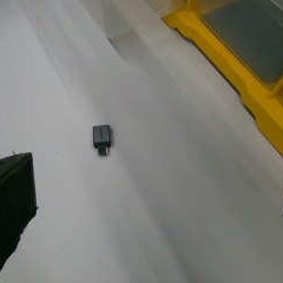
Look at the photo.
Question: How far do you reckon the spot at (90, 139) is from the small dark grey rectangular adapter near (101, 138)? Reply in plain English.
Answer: approx 1.4cm

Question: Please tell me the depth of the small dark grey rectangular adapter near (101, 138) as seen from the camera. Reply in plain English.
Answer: Roughly 21.3cm from the viewpoint.

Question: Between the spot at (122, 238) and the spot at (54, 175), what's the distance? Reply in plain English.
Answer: Straight line: 7.4cm.

